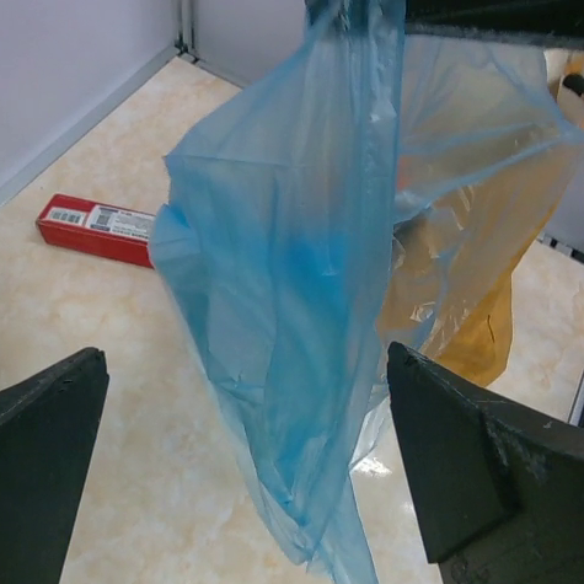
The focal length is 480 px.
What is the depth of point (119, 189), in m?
0.63
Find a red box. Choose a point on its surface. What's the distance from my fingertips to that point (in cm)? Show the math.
Where the fingertips would meet: pixel (244, 357), depth ≈ 14.9 cm
Red box: pixel (113, 232), depth ≈ 54.6 cm
Ahead = object depth - fingertip depth = 54.6 - 14.9 = 39.7 cm
Right of the fingertips ≈ -14.6 cm
Down from the fingertips ≈ -9.1 cm
Straight-line distance = √(ahead² + right² + down²) = √(39.7² + (-14.6)² + (-9.1)²) = 43.3 cm
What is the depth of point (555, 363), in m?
0.56
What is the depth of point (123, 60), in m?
0.71
